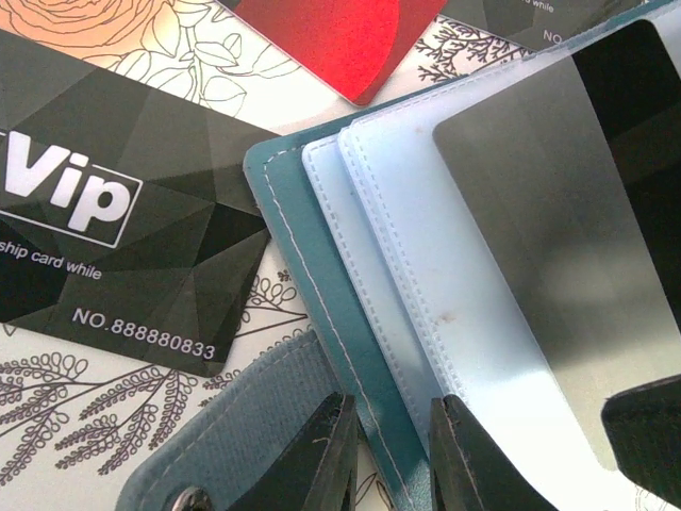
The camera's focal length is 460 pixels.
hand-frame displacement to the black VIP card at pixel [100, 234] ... 59mm to the left, 36mm up and 12mm forward
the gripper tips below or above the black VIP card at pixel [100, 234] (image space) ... Below
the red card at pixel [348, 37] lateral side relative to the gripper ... Left
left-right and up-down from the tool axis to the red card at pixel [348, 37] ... 12mm to the left and 72mm up
